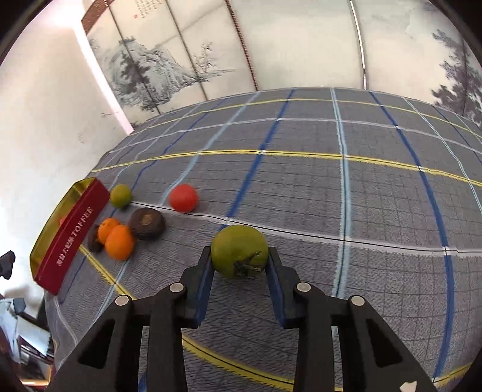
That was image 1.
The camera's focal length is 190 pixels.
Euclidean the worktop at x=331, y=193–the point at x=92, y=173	27 inches.
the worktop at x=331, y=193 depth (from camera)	6 inches.
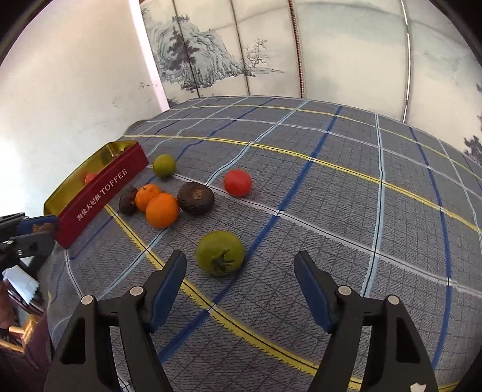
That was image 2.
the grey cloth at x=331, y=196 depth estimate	7 inches.
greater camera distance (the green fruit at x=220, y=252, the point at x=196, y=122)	The point at x=196, y=122.
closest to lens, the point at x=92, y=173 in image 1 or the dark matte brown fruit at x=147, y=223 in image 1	The dark matte brown fruit at x=147, y=223 in image 1.
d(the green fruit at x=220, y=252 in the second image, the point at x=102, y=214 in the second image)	9 inches.
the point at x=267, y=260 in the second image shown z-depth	6 inches.
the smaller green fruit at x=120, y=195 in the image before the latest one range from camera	9 inches.
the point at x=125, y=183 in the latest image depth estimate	11 inches.
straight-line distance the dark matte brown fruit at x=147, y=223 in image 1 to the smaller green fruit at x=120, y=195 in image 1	4 inches.
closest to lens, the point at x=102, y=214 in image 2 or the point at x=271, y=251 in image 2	The point at x=271, y=251 in image 2.
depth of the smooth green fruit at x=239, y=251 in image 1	4 inches.
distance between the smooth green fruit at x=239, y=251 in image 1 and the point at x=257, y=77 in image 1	33 inches.
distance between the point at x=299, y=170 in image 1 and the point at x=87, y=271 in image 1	12 inches.
